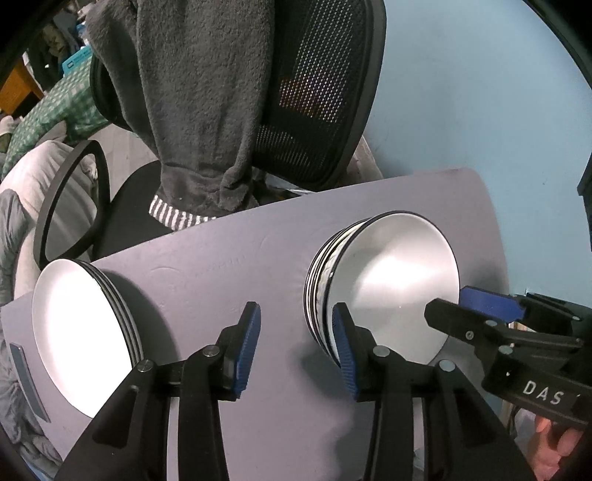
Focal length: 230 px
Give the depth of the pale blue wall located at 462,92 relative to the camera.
29.0 centimeters from the camera.
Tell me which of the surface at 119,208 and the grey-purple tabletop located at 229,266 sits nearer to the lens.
I'd say the grey-purple tabletop located at 229,266.
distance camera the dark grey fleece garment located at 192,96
The dark grey fleece garment located at 192,96 sits about 22.6 centimeters away.
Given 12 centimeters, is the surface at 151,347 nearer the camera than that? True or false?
False.
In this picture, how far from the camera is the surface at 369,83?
Looks like 15.6 centimeters.
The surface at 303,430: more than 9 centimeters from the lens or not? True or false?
True.
